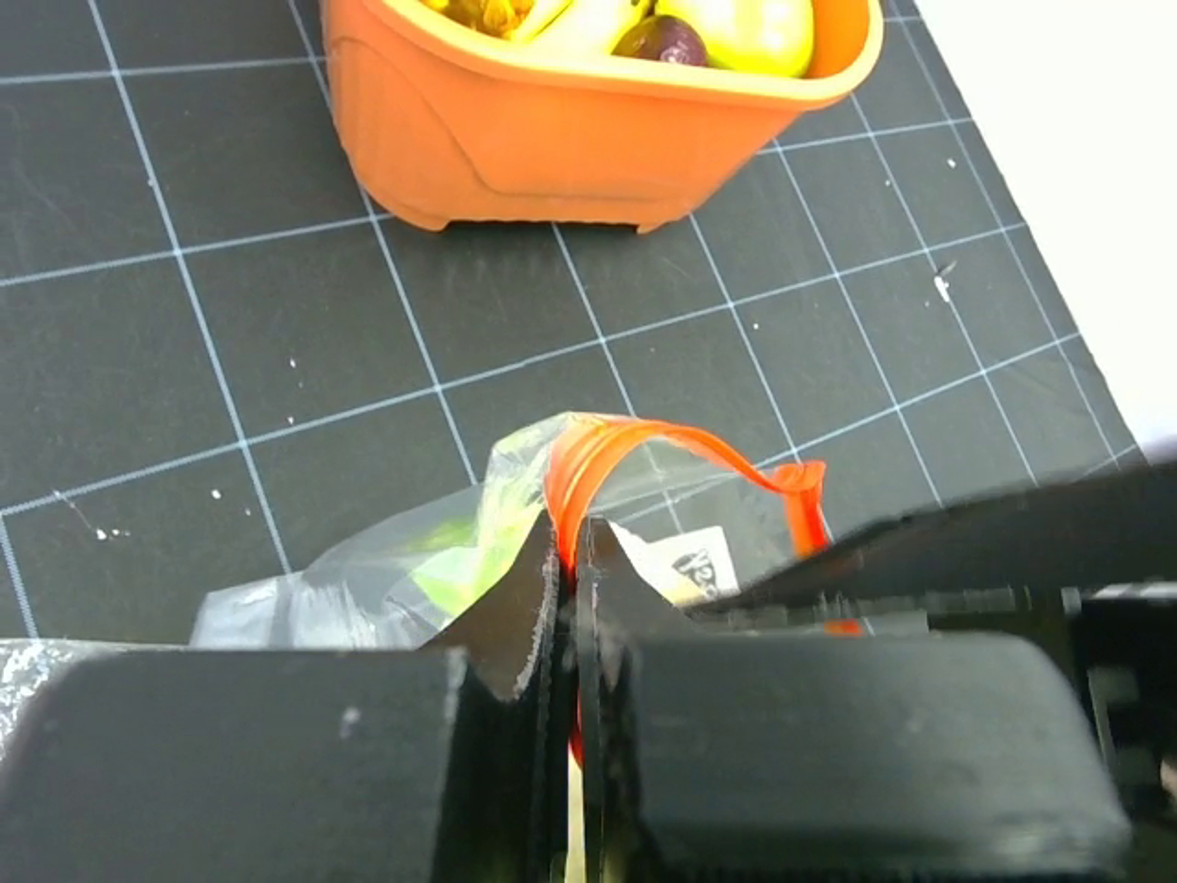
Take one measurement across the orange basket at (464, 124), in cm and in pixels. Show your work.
Physical span ≈ 23.7 cm
Opposite edges: (333, 115), (799, 115)
Span in the image = 799 - 333 = 466 px
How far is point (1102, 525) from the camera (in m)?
0.115
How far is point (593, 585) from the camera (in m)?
0.103
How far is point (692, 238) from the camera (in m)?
0.498
